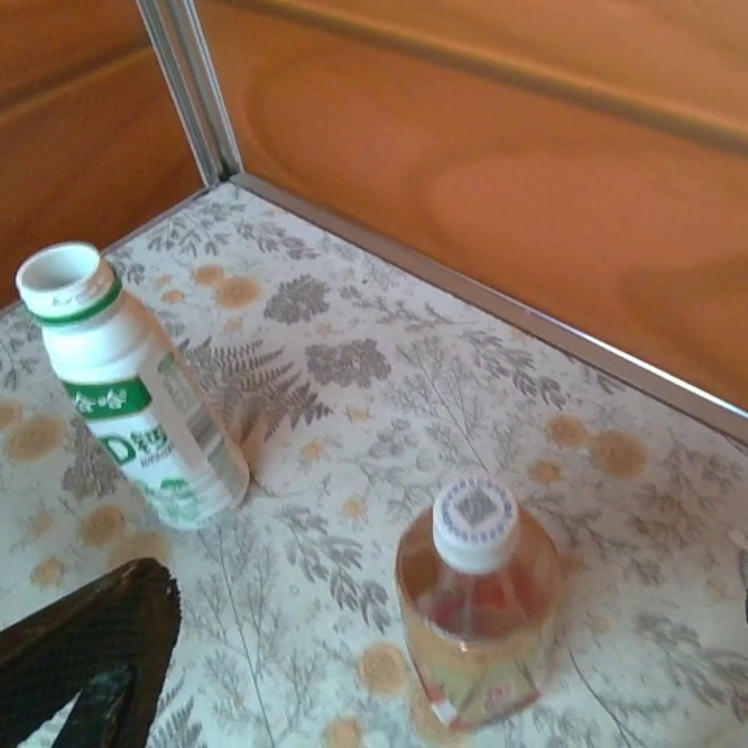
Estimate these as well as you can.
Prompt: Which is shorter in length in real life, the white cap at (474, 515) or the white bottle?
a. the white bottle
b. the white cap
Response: b. the white cap

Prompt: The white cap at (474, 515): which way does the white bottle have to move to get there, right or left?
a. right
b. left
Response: a. right

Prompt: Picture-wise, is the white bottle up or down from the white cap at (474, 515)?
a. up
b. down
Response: a. up

